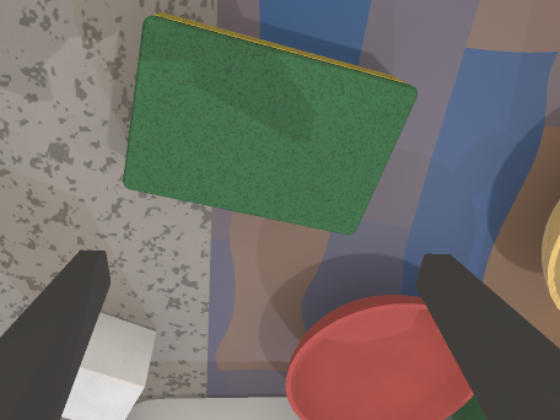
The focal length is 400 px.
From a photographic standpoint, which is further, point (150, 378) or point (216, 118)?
point (150, 378)

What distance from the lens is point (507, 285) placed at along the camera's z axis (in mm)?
252

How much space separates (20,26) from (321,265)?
183 millimetres

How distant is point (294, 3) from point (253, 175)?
71 mm

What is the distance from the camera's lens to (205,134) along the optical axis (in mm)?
159

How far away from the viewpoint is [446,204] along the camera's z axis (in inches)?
8.66

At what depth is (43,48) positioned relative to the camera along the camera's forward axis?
161 mm

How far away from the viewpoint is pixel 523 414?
3.12 inches

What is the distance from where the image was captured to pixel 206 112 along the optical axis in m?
0.155

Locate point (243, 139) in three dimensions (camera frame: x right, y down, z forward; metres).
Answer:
(-0.015, -0.028, 0.162)

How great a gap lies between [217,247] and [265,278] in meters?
0.034

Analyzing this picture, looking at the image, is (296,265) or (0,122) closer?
(0,122)

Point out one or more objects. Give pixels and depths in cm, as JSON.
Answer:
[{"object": "sponge", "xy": [259, 125], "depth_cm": 16.0}, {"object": "bowl", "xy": [375, 369], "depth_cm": 27.1}, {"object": "cube", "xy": [111, 373], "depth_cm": 20.2}]

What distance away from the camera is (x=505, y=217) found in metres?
0.228

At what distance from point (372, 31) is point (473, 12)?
0.041 m

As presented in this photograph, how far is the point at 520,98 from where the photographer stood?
19.7 cm

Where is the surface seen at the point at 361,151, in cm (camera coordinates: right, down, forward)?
(3.3, -2.4, 17.1)
